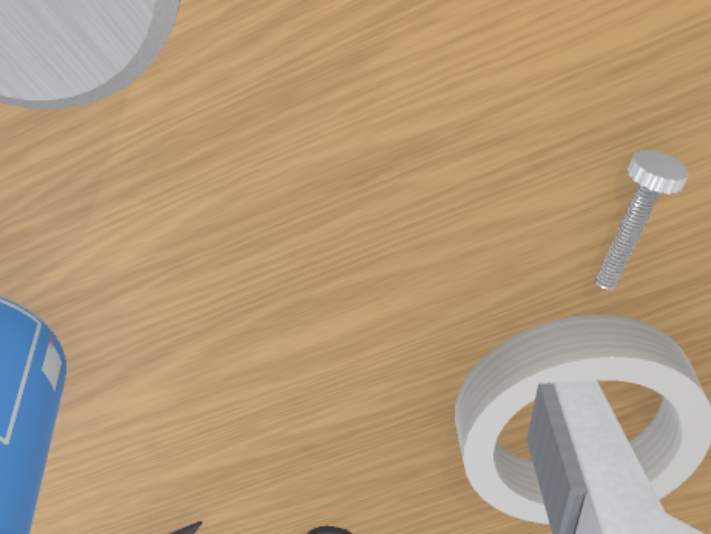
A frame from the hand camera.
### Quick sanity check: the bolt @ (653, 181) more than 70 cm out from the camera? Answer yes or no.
no

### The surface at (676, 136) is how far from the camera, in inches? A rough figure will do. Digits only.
14

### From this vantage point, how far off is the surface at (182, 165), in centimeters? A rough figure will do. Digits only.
34

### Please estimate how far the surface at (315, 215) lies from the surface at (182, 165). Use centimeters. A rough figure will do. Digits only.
5

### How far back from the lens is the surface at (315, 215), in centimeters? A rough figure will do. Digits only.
36

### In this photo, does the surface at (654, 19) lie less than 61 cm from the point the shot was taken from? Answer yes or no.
yes

